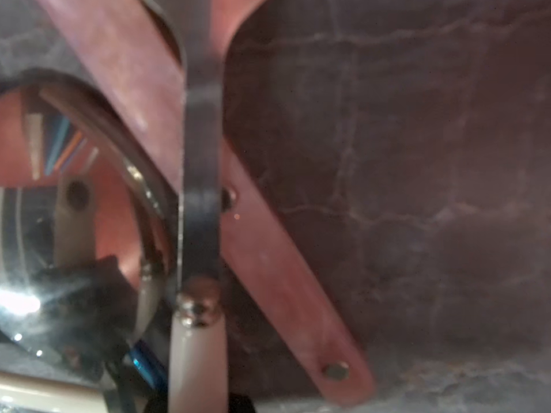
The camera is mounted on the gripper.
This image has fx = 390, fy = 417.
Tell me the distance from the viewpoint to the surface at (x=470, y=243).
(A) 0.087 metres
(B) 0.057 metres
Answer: (A)
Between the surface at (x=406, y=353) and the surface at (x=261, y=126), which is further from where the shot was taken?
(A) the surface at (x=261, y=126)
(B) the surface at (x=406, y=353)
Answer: (B)
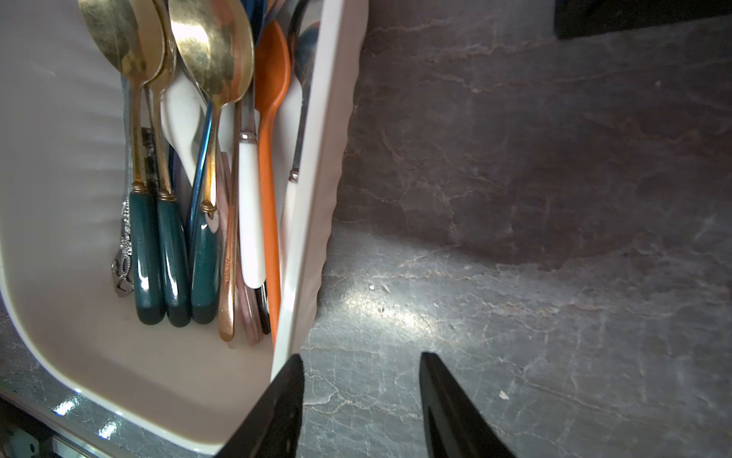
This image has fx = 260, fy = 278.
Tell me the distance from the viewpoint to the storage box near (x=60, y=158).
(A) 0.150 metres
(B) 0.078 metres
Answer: (A)
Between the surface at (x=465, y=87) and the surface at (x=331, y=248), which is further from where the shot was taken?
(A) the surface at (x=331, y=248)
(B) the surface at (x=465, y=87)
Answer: (A)
